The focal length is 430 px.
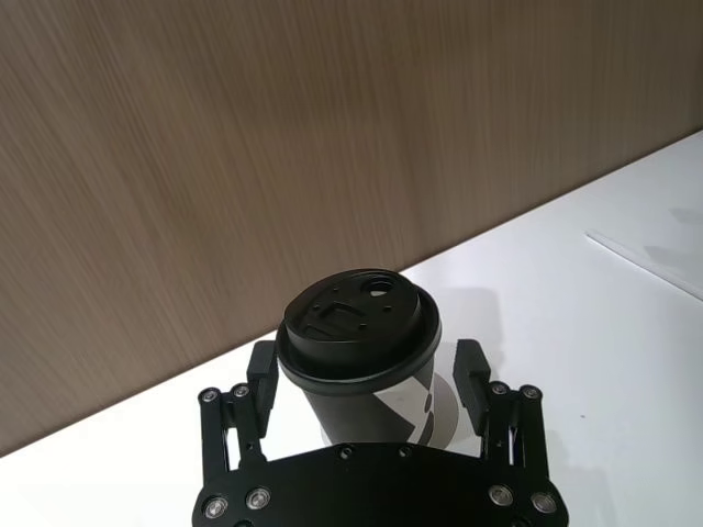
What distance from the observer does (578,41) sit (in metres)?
0.444

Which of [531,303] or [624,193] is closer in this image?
[531,303]

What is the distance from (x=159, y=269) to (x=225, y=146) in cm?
11.0

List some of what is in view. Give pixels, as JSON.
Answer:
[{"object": "cup", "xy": [355, 313]}]

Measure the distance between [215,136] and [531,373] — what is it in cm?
27.7

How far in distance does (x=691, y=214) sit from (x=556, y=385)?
0.285 m

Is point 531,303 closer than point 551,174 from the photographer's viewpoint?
Yes

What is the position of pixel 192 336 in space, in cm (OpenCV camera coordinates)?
(-13.7, 6.2, 37.6)

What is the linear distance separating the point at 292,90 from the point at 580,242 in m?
0.287

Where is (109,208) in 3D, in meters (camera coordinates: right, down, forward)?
(-0.174, -0.042, 0.310)

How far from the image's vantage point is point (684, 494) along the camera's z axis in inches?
7.99

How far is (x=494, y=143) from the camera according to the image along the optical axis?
445 millimetres

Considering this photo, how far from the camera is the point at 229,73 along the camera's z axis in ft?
1.020

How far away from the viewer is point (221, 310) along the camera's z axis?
37.9 centimetres

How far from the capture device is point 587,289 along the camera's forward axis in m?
0.337

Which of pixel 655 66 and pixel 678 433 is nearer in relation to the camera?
pixel 678 433

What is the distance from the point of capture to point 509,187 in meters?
0.476

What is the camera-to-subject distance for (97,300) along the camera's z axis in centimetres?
33.1
